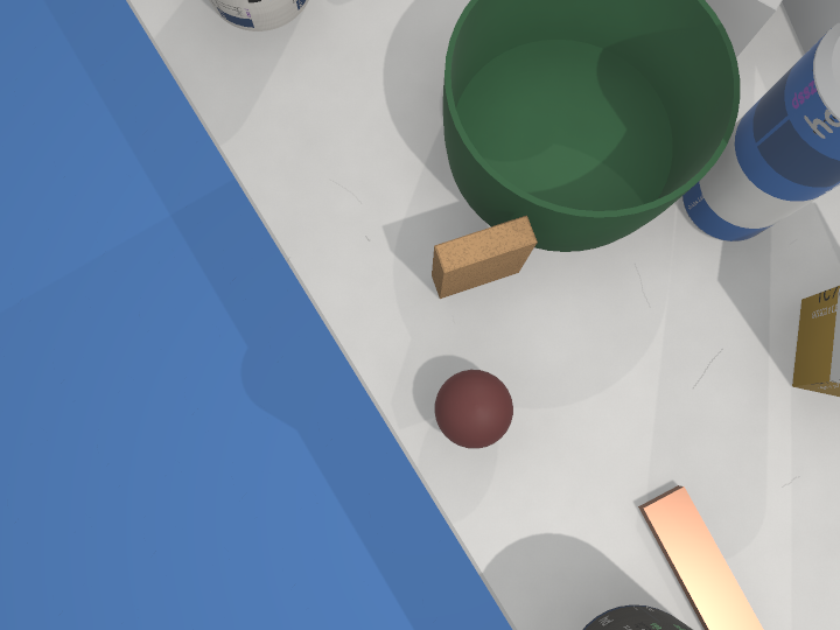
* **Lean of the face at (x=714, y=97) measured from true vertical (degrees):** 1
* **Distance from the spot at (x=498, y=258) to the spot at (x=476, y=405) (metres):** 0.071
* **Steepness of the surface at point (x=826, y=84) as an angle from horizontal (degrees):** 45
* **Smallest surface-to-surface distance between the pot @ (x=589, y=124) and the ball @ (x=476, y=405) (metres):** 0.076
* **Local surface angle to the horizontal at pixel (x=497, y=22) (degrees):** 87
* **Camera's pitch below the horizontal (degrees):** 79
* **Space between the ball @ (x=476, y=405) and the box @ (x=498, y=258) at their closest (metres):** 0.043
